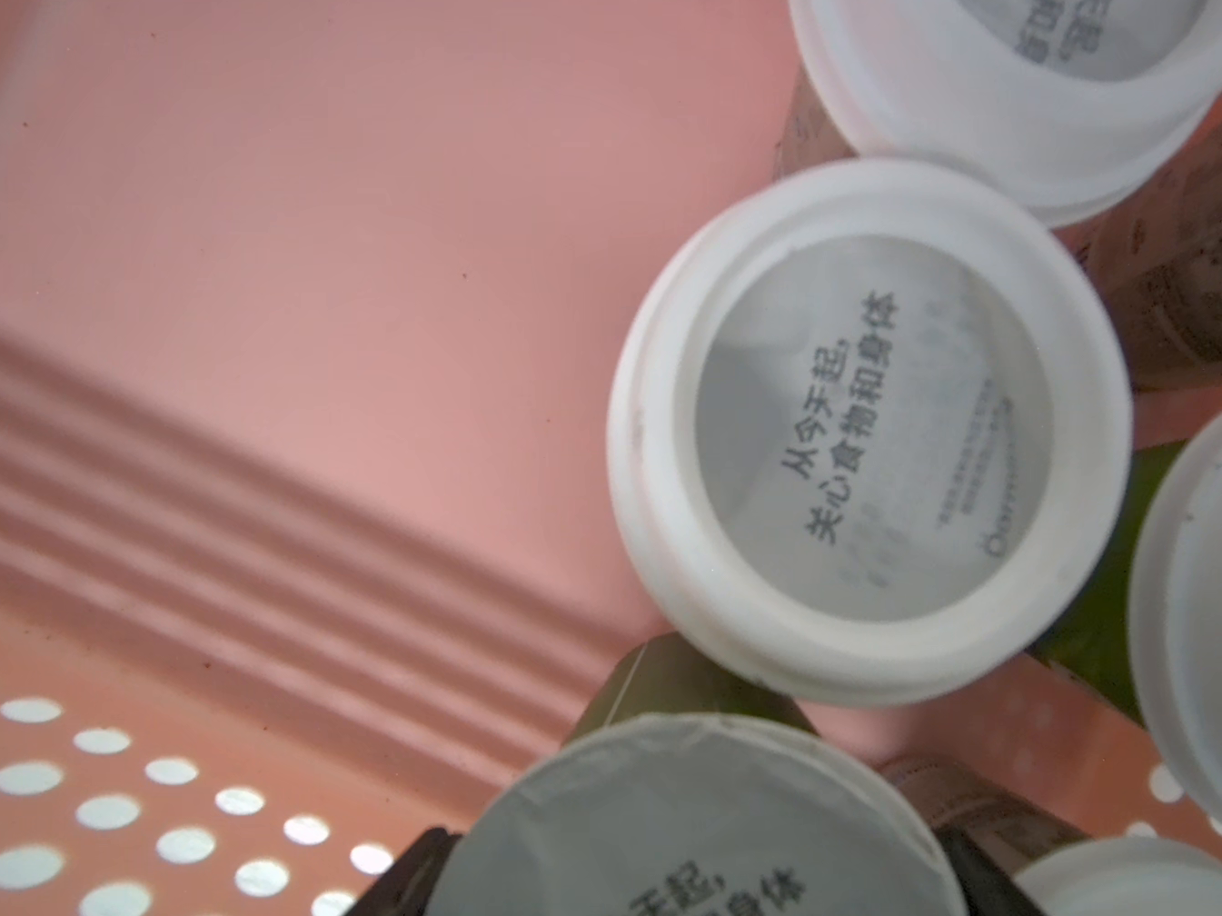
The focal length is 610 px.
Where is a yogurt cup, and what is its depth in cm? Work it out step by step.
Pixel: (868, 436)
Edges: (642, 579), (1091, 289)
Span in the image = √((1091 - 642)² + (579 - 289)²) = 535 px
True span ≈ 7.0 cm
Distance = focal length · true span / span in the image = 610 · 7.0 / 535 = 8.0 cm
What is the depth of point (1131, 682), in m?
0.104
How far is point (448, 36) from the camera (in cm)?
15.0
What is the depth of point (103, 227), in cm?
14.3
